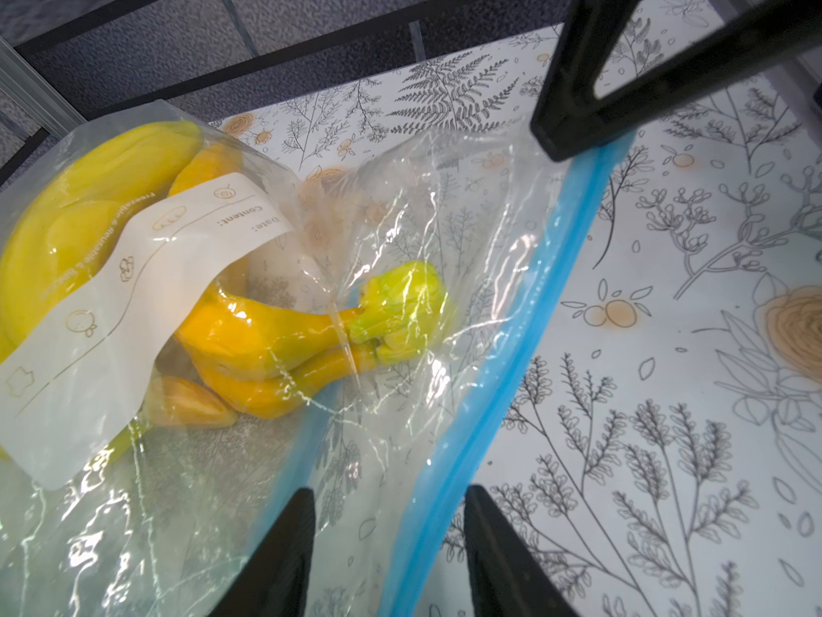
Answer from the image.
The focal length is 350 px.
How far is the white label located at (58, 399) from where the fingertips are? A rough figure will do. Tell me briefly. 13 cm from the fingertips.
